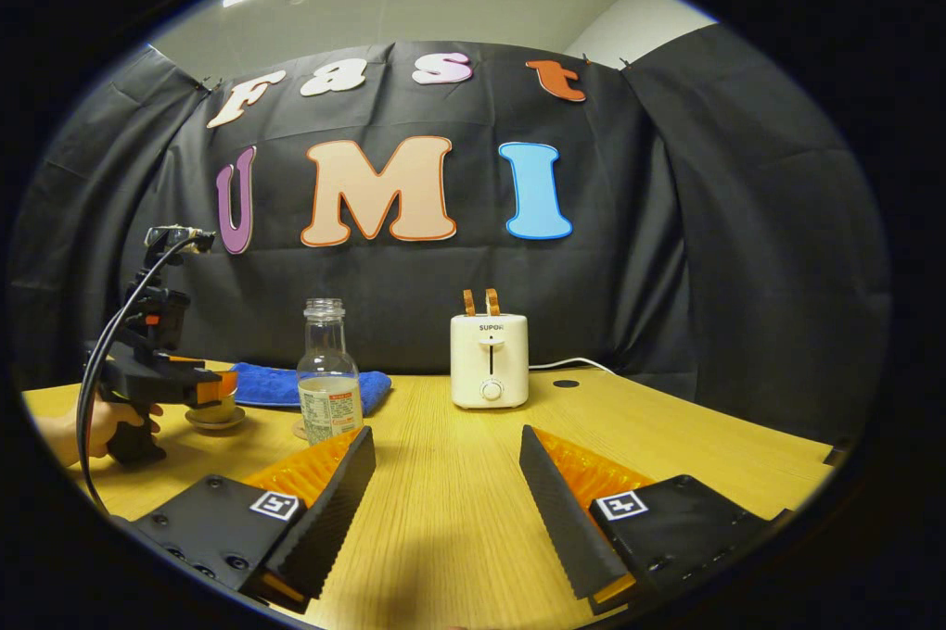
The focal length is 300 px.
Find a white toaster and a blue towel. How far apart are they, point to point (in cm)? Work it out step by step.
White toaster: at (489, 336), depth ≈ 41.4 cm
Blue towel: at (266, 385), depth ≈ 41.9 cm
Gap in the image plane ≈ 38.4 cm
Depth gap = 41.9 − 41.4 = 0.5 cm
Total distance = √(gap in the image plane² + depth gap²) = √(38.4² + 0.5²) = 38.4 cm
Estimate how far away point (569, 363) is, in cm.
64.1
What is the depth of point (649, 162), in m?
0.569
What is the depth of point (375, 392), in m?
0.449
